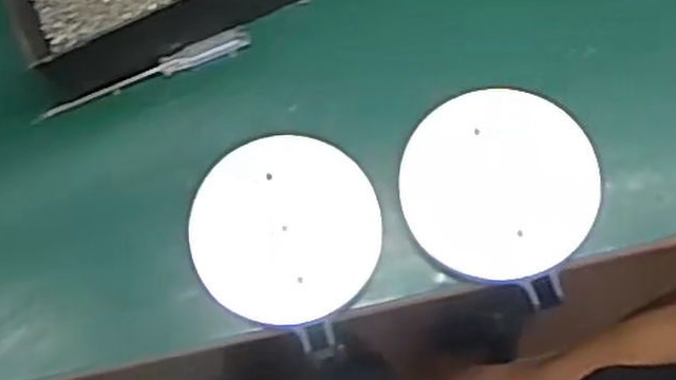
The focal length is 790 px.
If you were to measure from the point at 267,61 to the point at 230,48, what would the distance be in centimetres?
2.1

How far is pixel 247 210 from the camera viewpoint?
1.329 feet

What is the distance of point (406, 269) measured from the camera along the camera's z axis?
0.41 m

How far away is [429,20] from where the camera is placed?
42.7 cm

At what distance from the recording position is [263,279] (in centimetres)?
39.8

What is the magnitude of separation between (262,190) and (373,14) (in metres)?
0.11

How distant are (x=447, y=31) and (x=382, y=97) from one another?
0.05 m

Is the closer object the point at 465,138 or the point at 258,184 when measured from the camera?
the point at 258,184

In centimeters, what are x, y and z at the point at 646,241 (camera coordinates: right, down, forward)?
(15.1, 2.6, 40.2)

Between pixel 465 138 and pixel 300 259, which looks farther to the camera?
pixel 465 138

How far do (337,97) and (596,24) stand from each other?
142 millimetres

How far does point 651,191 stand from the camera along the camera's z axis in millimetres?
406

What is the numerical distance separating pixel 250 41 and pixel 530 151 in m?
0.23

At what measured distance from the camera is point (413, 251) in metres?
0.41

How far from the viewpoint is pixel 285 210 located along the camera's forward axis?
1.331ft

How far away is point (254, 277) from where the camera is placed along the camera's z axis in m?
0.40

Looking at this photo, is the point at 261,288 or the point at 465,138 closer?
the point at 261,288

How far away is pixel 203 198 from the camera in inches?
15.98

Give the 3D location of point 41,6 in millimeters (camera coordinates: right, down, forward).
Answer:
(-161, -99, 426)

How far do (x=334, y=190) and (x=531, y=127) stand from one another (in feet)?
0.69

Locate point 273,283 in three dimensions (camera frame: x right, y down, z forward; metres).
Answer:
(-0.033, 0.047, 0.397)
